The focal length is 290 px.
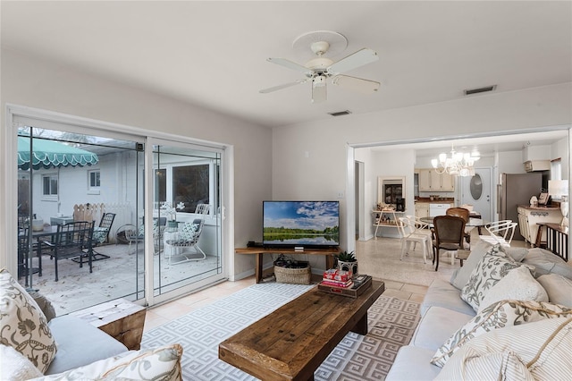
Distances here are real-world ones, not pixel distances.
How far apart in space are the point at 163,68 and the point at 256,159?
2.35 meters

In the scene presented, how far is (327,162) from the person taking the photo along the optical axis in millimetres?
4602

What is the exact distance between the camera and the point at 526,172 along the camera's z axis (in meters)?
7.64

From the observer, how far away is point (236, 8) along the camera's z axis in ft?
5.77

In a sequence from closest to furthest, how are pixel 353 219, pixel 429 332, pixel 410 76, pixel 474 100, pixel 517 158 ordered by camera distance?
1. pixel 429 332
2. pixel 410 76
3. pixel 474 100
4. pixel 353 219
5. pixel 517 158

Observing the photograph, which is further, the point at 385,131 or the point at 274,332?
the point at 385,131

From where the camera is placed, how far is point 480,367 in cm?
91

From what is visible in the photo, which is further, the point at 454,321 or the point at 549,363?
the point at 454,321

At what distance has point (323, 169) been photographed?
4641 millimetres

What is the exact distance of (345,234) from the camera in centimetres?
445

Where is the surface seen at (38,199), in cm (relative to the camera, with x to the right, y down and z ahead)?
(-221, 8, 258)

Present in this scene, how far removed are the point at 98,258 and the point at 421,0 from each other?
364 cm

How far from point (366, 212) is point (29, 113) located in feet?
22.4

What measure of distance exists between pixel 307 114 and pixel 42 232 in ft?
11.1

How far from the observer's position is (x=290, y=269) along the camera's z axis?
4.16 m

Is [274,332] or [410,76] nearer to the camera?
[274,332]

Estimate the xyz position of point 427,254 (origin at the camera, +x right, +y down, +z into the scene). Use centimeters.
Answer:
(282, 127, 574)

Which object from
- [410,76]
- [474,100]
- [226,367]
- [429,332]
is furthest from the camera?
[474,100]

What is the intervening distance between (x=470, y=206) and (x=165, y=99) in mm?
8708

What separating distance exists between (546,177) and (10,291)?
9.82 m

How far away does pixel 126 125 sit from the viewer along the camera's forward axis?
3.00 m

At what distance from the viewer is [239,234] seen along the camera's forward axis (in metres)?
4.47

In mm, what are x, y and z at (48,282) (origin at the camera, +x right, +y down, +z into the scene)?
(-2218, 856, 2697)
